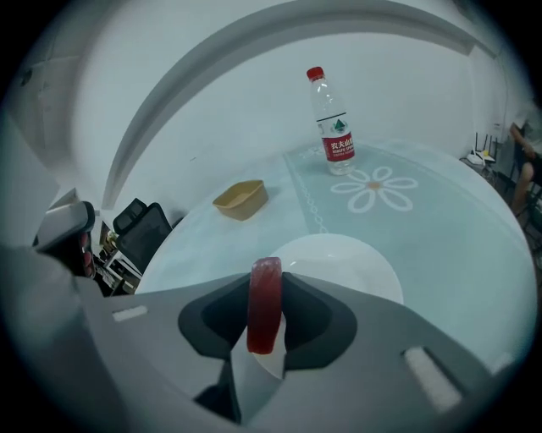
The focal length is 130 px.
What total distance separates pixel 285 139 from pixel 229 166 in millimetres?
408

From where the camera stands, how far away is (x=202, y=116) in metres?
0.631

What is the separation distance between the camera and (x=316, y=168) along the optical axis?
0.349 meters

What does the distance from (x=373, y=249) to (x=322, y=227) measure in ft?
0.250

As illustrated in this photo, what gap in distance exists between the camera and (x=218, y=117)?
63.5 centimetres

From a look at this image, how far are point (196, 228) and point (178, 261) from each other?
13.1 cm

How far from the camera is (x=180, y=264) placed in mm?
263

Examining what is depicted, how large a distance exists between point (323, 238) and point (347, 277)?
0.187ft

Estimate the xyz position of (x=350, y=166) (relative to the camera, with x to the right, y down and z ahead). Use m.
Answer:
(0.172, -0.104, 0.245)

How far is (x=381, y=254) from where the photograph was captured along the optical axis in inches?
4.46

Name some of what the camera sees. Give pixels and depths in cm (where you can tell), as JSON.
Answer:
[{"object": "plate", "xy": [356, 262], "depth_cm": 12.4}, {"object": "water bottle", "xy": [332, 123]}]

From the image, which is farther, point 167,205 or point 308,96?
point 167,205

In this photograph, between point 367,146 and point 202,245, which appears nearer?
point 202,245

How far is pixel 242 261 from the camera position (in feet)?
0.645

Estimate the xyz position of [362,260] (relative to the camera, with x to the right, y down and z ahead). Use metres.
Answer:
(0.101, 0.052, 0.121)

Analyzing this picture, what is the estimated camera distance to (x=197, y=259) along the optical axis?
251 mm

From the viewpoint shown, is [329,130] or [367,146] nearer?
[329,130]

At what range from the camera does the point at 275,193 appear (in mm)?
334
